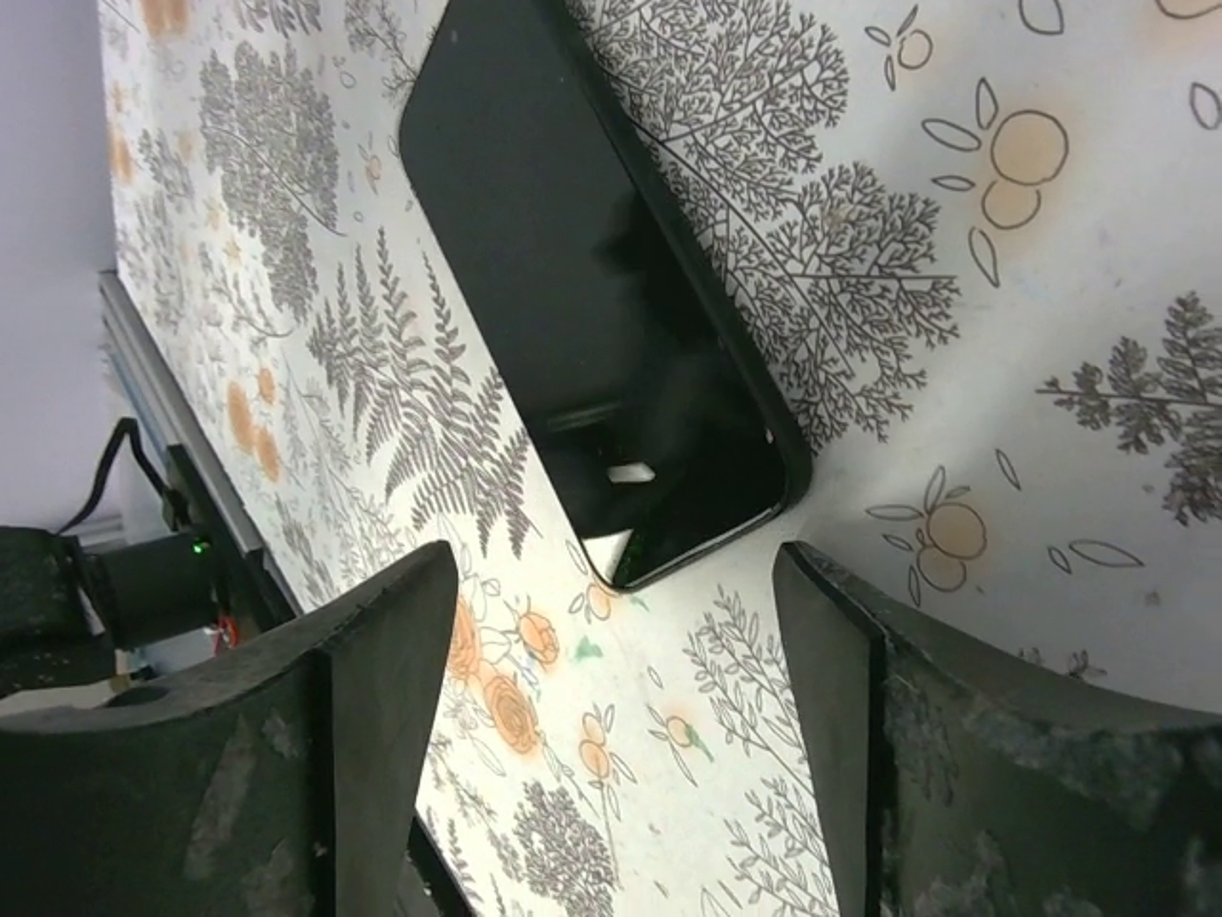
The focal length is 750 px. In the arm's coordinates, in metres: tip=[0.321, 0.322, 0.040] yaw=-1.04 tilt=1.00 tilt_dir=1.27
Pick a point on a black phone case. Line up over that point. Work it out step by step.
Black phone case: pixel (621, 134)
Spot straight below the gripper: (682, 540)
Error right in the image ≈ -0.015 m
Error up in the image ≈ 0.085 m
Image right, in the arm's axes = (cos(yaw), sin(yaw)) = (cos(-1.04), sin(-1.04)) = (0.506, -0.862)
Image up, in the arm's axes = (-sin(yaw), cos(yaw)) = (0.862, 0.506)
Move = error right × image right + error up × image up = -0.015 × (0.506, -0.862) + 0.085 × (0.862, 0.506) = (0.066, 0.056) m
Goal = tip + move = (0.321, 0.322) + (0.066, 0.056) = (0.387, 0.378) m
Length of the move = √(0.066² + 0.056²) = 0.087 m
Lined up to begin with (within 0.02 m)? 0.087 ≥ 0.02, so no
